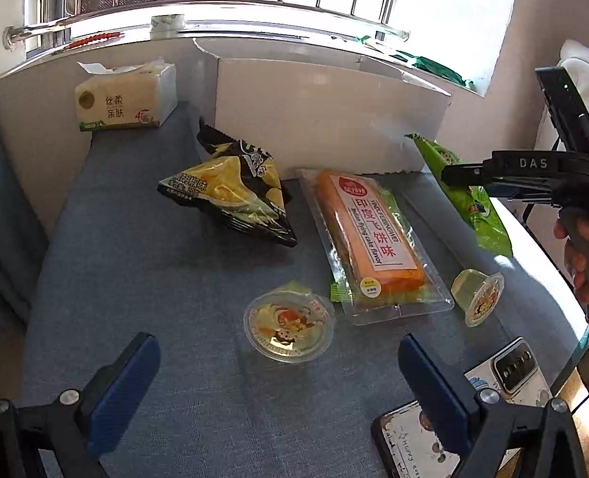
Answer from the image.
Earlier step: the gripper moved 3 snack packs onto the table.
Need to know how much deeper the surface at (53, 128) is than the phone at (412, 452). About 0.251 m.
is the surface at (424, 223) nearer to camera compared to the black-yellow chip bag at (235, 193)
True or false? False.
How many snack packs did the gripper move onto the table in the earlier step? 3 snack packs
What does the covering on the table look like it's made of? It looks like dark grey-blue woven fabric.
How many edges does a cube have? 12 edges
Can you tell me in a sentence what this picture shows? Packaged snacks, small sealed cups, a tissue pack and a phone in a patterned case lie on a dark cloth-covered table by a window, with black gripper fingers at the bottom and another gripper reaching in from the right.
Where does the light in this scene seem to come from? Bright daylight seems to come in through the window at the back.
